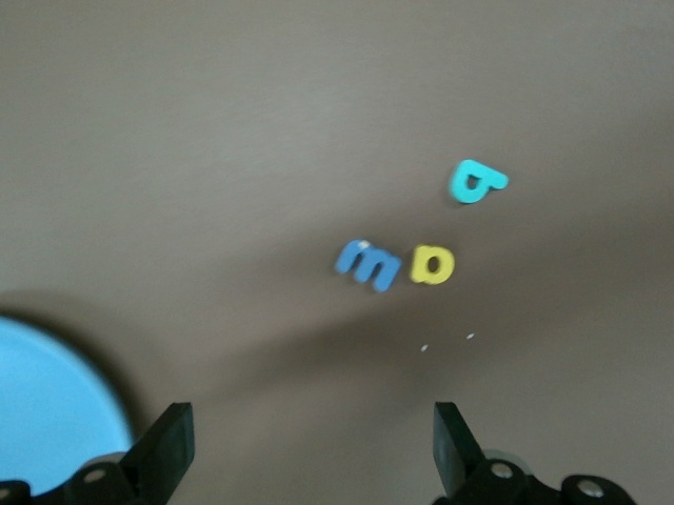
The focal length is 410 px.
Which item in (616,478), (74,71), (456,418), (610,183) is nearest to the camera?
(456,418)

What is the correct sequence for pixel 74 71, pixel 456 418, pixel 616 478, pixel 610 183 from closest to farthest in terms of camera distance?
1. pixel 456 418
2. pixel 74 71
3. pixel 610 183
4. pixel 616 478

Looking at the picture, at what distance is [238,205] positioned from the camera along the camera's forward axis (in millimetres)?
261

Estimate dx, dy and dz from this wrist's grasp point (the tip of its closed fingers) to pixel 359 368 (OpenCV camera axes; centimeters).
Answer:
(2.4, 1.5, 11.7)

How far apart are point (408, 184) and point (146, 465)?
8.14 inches

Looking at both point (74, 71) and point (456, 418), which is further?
point (74, 71)

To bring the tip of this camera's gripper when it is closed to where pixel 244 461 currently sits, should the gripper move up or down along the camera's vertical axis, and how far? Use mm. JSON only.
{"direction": "down", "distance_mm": 83}

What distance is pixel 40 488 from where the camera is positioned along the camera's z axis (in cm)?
27.6

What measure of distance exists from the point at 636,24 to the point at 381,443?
1.051ft

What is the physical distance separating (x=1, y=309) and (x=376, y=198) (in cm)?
25.6

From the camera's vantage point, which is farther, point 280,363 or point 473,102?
point 280,363

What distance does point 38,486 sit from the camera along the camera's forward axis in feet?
0.905

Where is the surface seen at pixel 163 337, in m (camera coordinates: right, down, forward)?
(-0.118, 0.054, 0.272)

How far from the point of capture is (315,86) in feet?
0.823

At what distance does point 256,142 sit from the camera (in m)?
0.255

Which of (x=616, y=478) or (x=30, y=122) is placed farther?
(x=616, y=478)

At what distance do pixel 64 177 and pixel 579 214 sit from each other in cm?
33.4

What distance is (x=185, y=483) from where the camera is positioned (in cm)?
29.0

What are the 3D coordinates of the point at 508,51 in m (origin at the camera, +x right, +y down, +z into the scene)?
(0.104, -0.128, 0.252)

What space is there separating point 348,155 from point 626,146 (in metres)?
0.182

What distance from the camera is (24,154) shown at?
0.825 feet

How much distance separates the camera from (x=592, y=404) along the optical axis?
29.2cm

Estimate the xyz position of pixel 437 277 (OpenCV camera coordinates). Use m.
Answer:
(0.064, 0.013, 0.268)

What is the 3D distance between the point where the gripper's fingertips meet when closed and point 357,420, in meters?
0.136

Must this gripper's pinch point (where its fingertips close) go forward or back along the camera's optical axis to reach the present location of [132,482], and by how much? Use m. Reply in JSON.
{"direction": "back", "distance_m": 0.055}

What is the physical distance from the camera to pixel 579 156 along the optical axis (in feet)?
0.866

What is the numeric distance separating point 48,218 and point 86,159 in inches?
1.80
